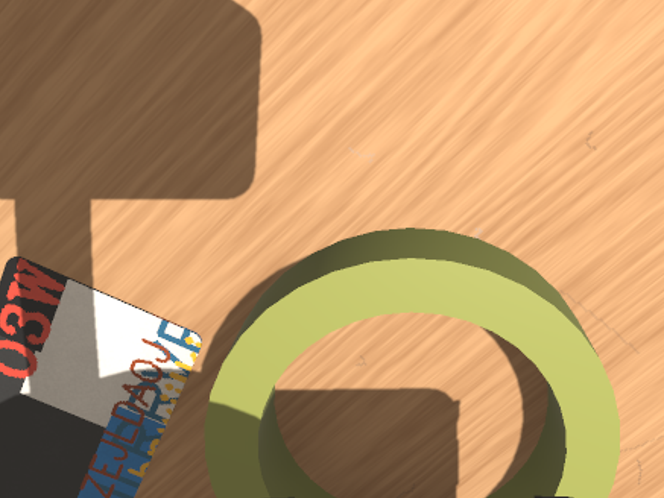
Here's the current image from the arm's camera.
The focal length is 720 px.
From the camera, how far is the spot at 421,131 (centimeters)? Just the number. 17.5
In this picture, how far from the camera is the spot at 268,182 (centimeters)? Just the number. 18.3
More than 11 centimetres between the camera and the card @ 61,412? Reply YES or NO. YES.
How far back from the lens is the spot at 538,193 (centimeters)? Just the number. 17.7
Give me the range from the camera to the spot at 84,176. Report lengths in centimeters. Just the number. 18.7
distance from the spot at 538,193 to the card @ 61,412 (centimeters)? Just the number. 14.3
